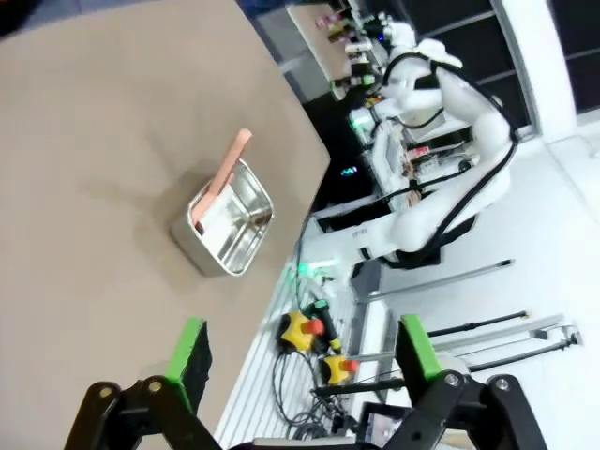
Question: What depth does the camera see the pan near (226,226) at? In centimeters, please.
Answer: Close to 56.2cm.

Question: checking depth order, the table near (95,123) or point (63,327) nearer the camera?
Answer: Point (63,327).

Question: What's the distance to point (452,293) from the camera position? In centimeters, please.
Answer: 280.9cm or so.

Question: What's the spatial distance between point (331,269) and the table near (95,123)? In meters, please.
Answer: ~0.778m

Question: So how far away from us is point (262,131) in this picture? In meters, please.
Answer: Its depth is about 0.746m.

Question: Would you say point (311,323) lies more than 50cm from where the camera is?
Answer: Yes.

